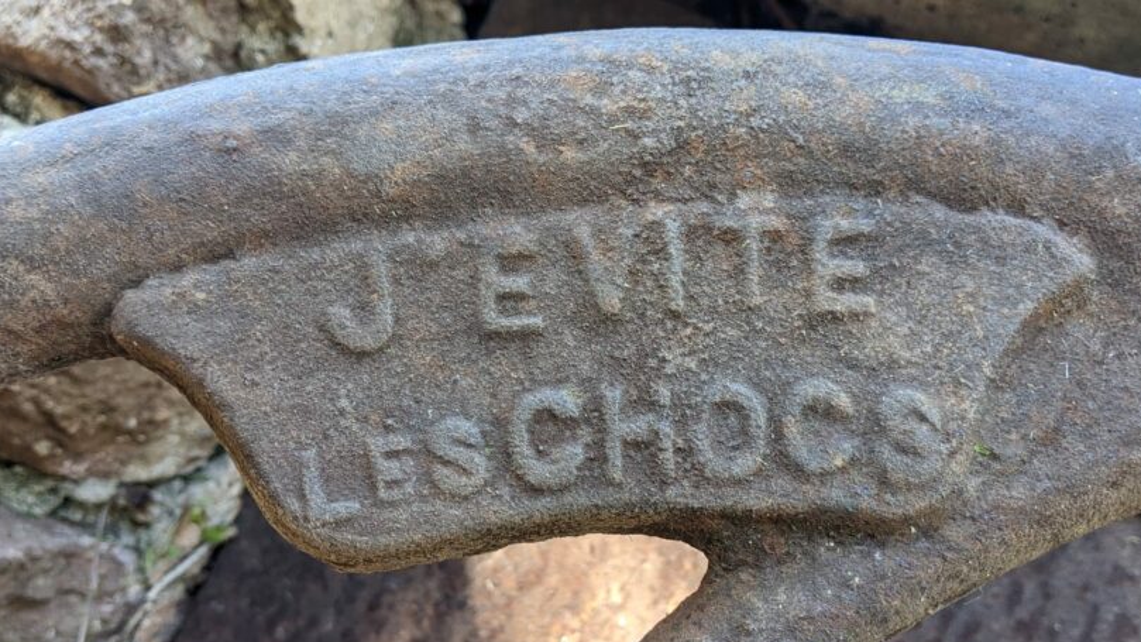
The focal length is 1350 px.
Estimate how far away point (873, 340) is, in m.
0.267
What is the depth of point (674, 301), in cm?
26.9
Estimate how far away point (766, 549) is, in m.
0.268
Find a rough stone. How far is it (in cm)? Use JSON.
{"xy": [90, 425], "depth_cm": 37.9}
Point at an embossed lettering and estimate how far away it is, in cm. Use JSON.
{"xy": [838, 270], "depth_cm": 26.7}
